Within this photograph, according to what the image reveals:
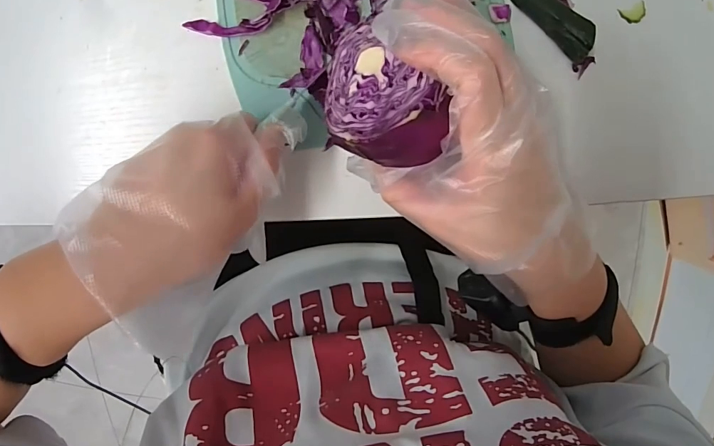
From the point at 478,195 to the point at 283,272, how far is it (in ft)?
0.712

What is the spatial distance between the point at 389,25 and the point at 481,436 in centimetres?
20.1

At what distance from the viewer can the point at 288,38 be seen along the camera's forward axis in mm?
257

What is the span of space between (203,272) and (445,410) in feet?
0.474

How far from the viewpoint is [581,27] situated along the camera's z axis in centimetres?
24.1

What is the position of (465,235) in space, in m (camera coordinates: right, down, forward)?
(0.055, 0.007, 0.218)

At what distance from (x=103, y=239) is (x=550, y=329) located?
261 millimetres

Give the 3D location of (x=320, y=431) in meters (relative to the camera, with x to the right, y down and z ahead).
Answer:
(-0.018, 0.107, 0.206)

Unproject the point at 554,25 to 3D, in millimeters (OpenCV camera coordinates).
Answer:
(132, -128, 247)

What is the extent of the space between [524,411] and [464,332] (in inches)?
5.48

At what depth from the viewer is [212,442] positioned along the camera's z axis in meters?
0.215

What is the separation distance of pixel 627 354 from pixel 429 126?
0.817 feet

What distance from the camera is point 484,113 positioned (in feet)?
0.577

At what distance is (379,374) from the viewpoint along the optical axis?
0.243 m

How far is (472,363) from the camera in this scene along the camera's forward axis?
9.44 inches

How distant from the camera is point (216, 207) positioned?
206 mm

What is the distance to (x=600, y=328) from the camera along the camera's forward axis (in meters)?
0.242

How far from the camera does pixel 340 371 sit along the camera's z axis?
10.27 inches
